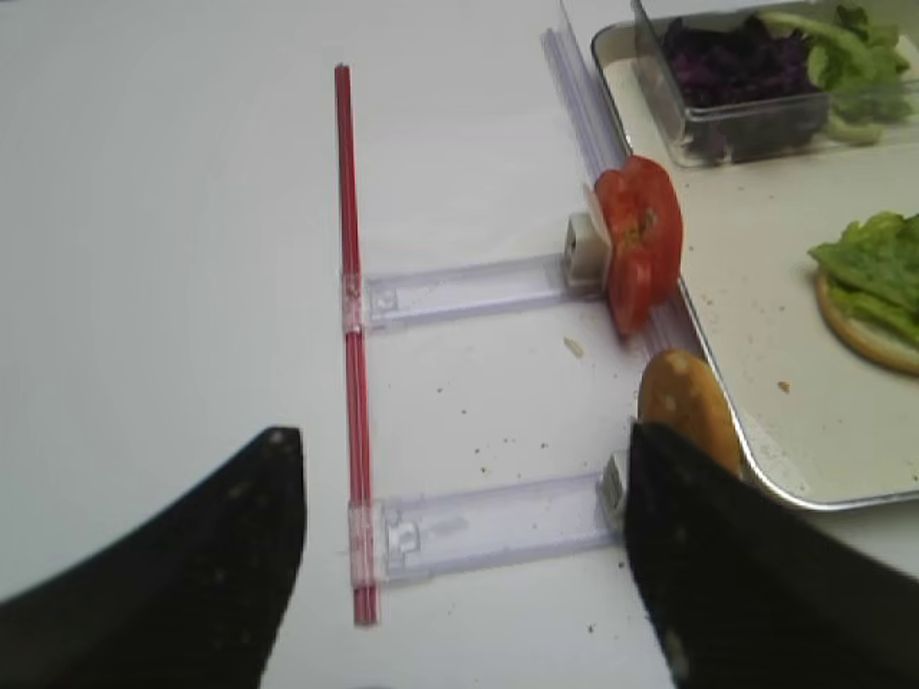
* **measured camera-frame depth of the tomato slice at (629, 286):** 14.2 in
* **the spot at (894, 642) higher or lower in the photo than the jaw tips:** lower
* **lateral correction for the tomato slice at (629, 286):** right
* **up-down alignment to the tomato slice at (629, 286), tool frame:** down 2.0 in
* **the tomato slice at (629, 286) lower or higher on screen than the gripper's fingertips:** higher
